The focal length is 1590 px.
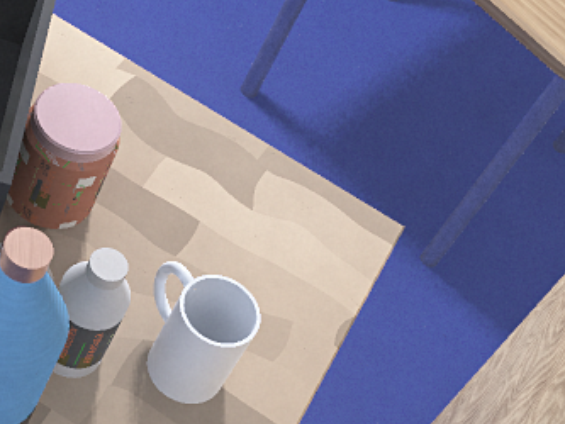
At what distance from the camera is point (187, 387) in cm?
127.2

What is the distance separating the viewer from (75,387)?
1.26 meters

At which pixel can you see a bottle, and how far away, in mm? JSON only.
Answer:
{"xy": [92, 309], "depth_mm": 1197}

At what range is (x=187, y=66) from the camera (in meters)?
2.44

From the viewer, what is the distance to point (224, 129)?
147.9 centimetres

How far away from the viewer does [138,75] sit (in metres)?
1.48

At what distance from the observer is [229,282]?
4.141ft
